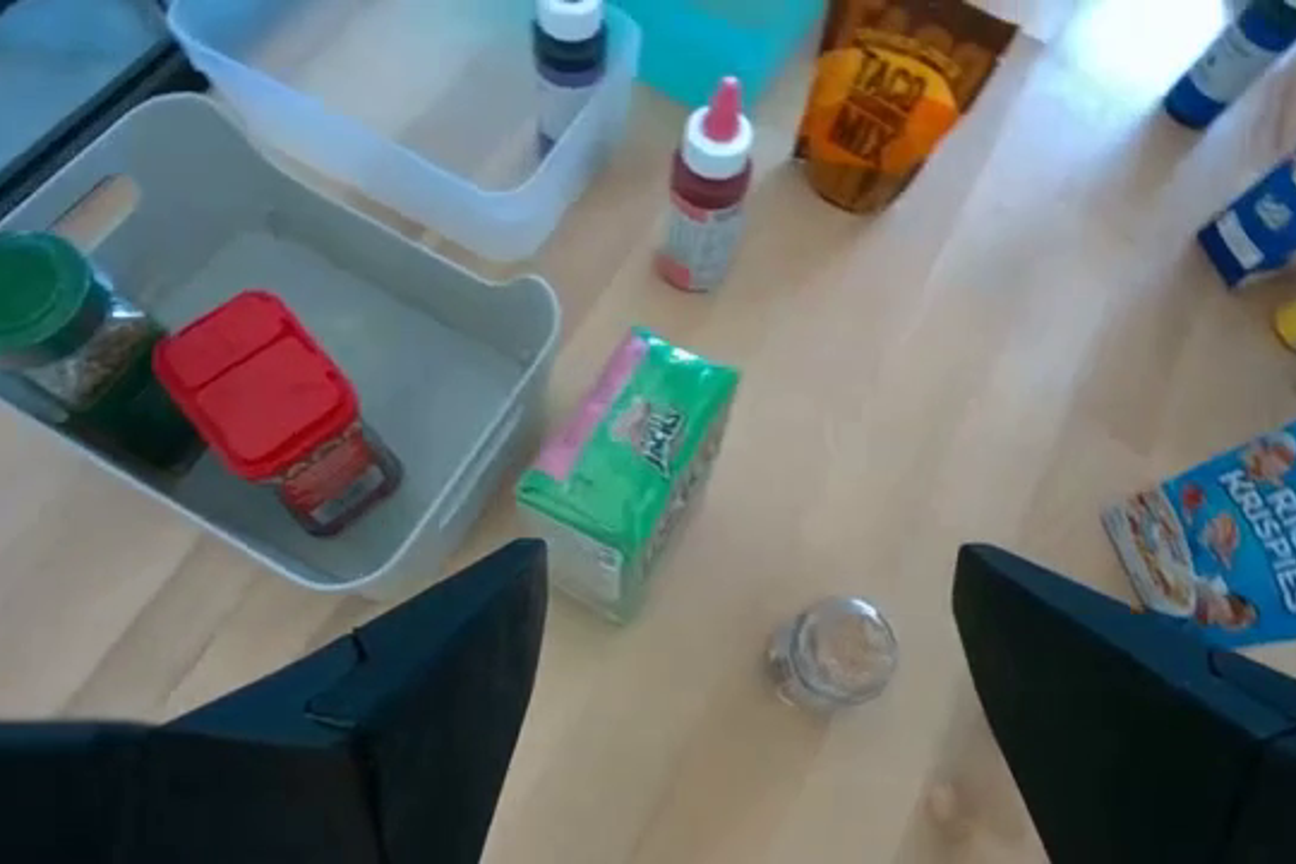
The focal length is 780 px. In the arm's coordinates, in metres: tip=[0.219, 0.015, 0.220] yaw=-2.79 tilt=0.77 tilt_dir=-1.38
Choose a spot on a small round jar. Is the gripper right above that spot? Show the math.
Small round jar: pixel (836, 649)
Spot straight below the gripper: (617, 710)
Error right in the image ≈ 0.075 m
Error up in the image ≈ 0.017 m
Image right, in the arm's axes = (cos(yaw), sin(yaw)) = (cos(-2.79), sin(-2.79)) = (-0.939, -0.344)
Image up, in the arm's axes = (-sin(yaw), cos(yaw)) = (0.344, -0.939)
Move = error right · image right + error up · image up = 0.075 · (-0.939, -0.344) + 0.017 · (0.344, -0.939) = (-0.065, -0.042) m
Goal = tip + move = (0.219, 0.015) + (-0.065, -0.042) = (0.154, -0.027) m
Length of the move = √((-0.065)² + (-0.042)²) = 0.077 m
Lined up (within 0.02 m)? 0.077 ≥ 0.02, so no
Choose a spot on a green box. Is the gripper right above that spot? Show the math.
Green box: pixel (632, 469)
Spot straight below the gripper: (617, 710)
Error right in the image ≈ -0.008 m
Error up in the image ≈ 0.057 m
Image right, in the arm's axes = (cos(yaw), sin(yaw)) = (cos(-2.79), sin(-2.79)) = (-0.939, -0.344)
Image up, in the arm's axes = (-sin(yaw), cos(yaw)) = (0.344, -0.939)
Move = error right · image right + error up · image up = -0.008 · (-0.939, -0.344) + 0.057 · (0.344, -0.939) = (0.027, -0.051) m
Goal = tip + move = (0.219, 0.015) + (0.027, -0.051) = (0.246, -0.036) m
Length of the move = √(0.027² + (-0.051)²) = 0.058 m
Lined up (within 0.02 m)? 0.058 ≥ 0.02, so no
